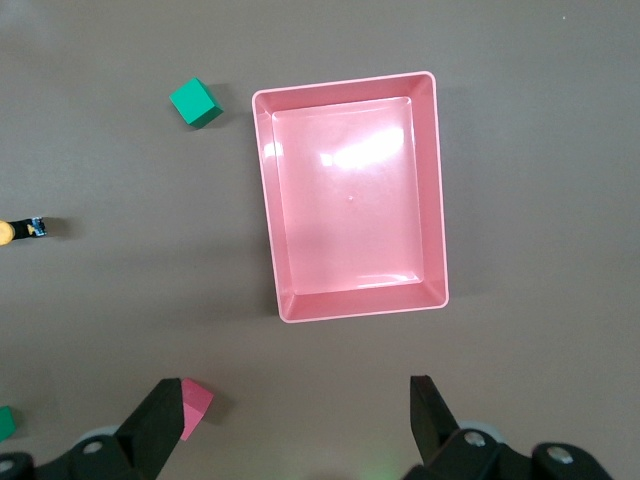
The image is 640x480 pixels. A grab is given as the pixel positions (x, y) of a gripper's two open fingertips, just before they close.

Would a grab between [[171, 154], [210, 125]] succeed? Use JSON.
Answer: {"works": false, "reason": "slips"}

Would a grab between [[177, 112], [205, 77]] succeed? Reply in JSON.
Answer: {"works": true}

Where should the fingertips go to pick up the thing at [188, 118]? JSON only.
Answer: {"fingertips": [[181, 118], [218, 91]]}

